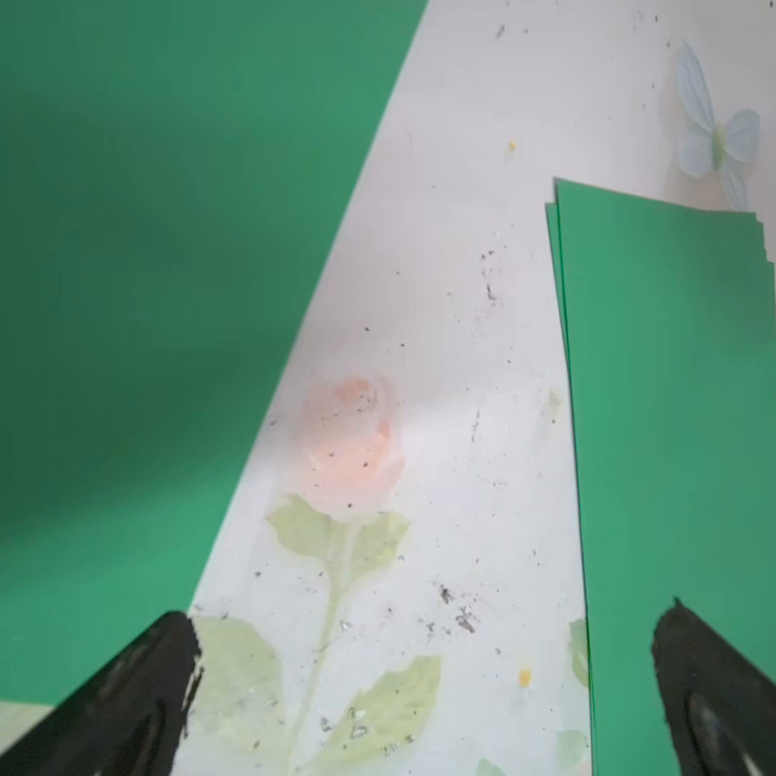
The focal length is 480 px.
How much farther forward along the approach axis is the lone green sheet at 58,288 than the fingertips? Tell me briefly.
About 2.6 in, forward only.
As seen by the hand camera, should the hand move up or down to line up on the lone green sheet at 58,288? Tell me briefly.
Up, in its own frame.
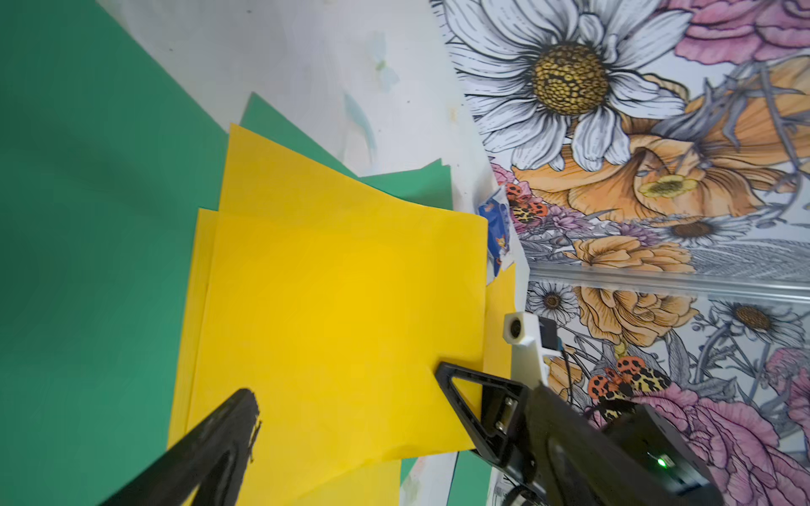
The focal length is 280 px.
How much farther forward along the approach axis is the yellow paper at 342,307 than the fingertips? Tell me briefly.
About 4.2 in, forward only.
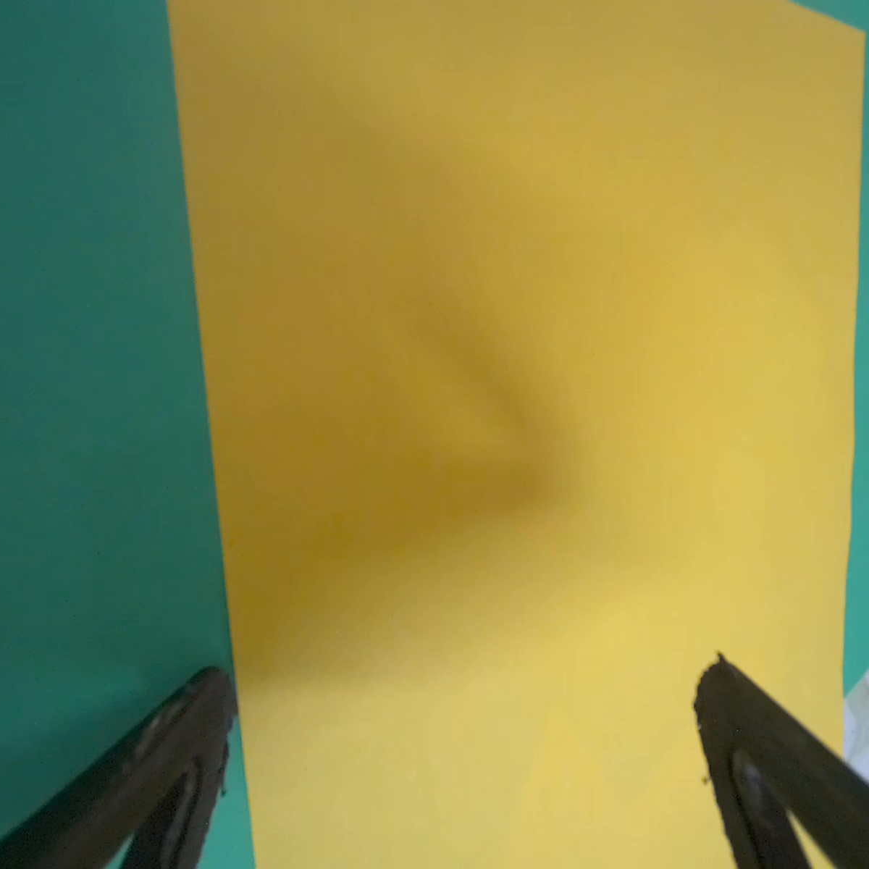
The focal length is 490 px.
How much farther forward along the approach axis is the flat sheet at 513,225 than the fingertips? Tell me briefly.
About 2.3 in, forward only.
